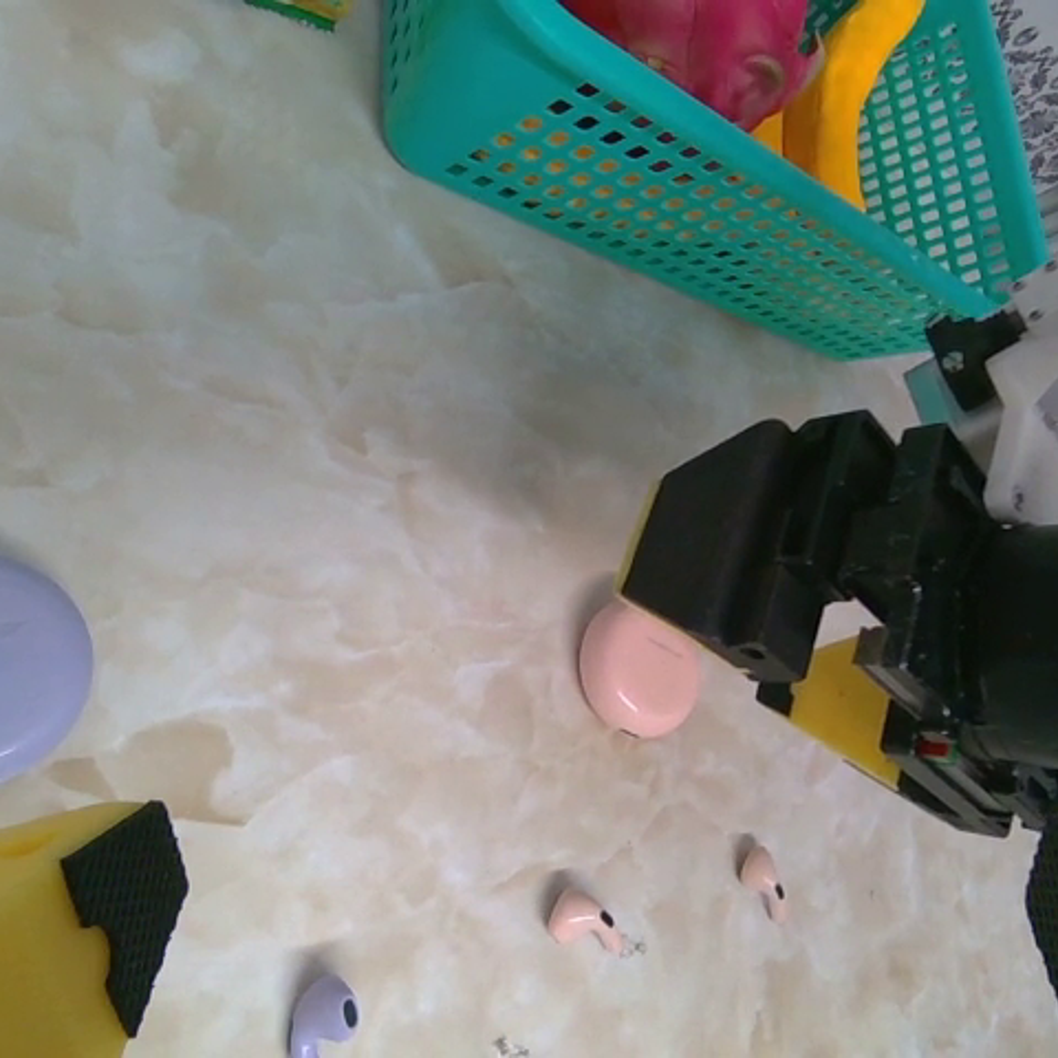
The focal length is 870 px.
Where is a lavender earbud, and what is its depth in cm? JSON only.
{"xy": [322, 1015], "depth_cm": 20.7}
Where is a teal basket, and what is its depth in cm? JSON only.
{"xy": [635, 177], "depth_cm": 28.8}
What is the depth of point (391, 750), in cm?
24.8
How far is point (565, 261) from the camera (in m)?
0.349
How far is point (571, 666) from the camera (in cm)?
30.1
